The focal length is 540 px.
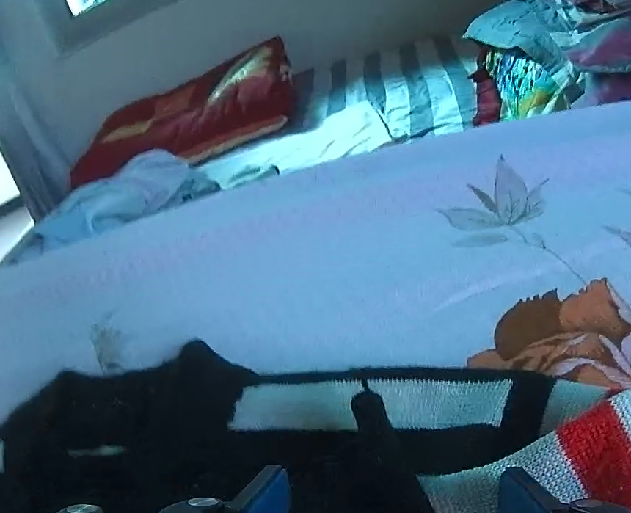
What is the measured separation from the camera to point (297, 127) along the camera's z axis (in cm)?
131.1

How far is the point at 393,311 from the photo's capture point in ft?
0.816

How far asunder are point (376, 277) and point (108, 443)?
0.156m

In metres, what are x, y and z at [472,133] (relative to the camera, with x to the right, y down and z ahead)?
(0.102, -0.084, 0.349)

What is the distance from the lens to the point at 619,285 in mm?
212

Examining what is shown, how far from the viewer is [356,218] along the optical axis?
320 millimetres

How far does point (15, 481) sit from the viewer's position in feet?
0.816

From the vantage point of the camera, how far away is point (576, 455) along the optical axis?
142mm

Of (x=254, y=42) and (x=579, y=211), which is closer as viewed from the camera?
(x=579, y=211)

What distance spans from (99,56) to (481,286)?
6.102 feet

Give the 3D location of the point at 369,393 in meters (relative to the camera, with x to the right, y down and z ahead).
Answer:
(0.020, 0.053, 0.205)

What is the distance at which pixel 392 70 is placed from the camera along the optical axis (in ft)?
4.717

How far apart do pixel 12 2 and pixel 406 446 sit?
209.9 centimetres

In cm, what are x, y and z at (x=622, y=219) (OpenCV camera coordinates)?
(15.1, -2.3, 24.1)

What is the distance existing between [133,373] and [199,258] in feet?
0.317

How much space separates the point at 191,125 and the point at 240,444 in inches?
48.96

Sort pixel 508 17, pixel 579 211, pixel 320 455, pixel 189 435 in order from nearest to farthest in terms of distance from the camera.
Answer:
pixel 320 455, pixel 189 435, pixel 579 211, pixel 508 17

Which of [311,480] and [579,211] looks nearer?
[311,480]

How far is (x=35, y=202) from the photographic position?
1.877m

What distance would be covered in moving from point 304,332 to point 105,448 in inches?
4.49

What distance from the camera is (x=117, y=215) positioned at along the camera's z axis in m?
0.846

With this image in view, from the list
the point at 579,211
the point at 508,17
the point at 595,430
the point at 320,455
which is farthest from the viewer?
the point at 508,17

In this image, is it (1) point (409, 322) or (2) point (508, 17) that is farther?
(2) point (508, 17)
